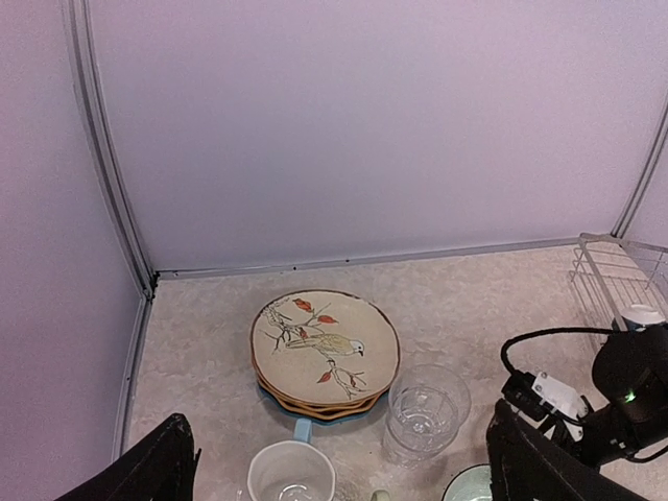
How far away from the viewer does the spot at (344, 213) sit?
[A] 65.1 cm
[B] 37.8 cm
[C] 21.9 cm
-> A
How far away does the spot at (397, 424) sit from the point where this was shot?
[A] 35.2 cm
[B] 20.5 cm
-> A
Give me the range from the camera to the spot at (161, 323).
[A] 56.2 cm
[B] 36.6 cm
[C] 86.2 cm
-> A
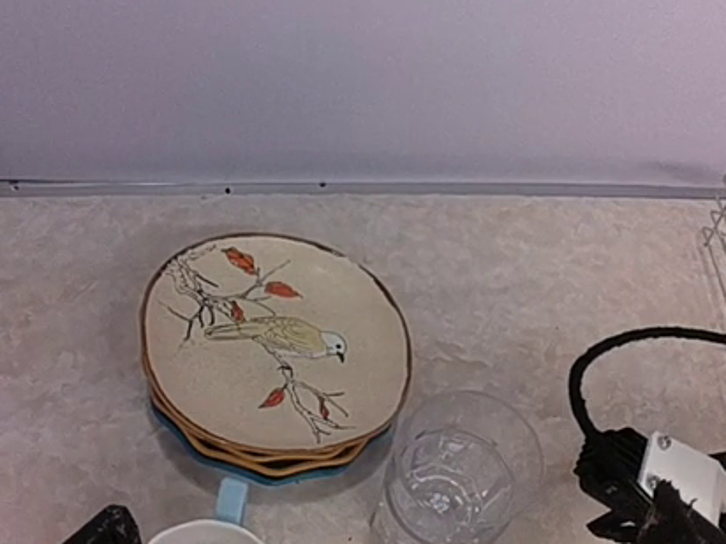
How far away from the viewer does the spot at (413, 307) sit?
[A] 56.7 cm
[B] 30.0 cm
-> A
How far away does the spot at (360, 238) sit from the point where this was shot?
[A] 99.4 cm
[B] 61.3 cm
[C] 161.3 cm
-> B
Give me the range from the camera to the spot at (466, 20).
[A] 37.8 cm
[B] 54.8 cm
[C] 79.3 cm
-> B
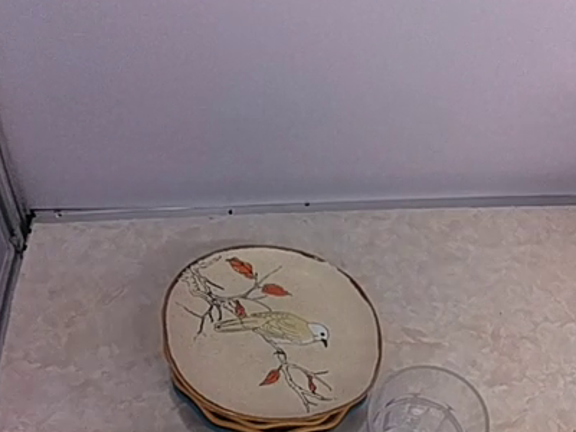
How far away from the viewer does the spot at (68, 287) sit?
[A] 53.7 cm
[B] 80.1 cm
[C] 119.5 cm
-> A
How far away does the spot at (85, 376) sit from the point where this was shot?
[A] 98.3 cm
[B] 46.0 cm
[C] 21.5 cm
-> B
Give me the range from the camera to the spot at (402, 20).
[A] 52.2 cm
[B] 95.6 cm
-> A
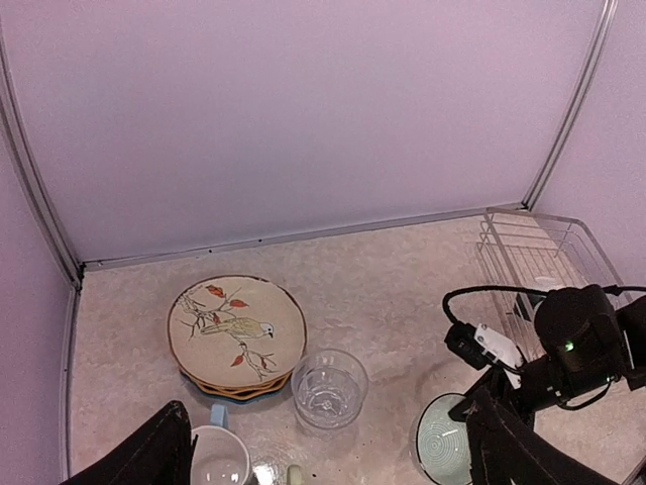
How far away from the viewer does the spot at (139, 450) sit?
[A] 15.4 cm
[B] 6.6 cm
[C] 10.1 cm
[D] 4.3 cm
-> B
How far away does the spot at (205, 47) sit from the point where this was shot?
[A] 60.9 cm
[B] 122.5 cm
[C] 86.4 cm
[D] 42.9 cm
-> D
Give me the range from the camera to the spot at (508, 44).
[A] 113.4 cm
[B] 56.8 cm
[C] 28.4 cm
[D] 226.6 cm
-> B
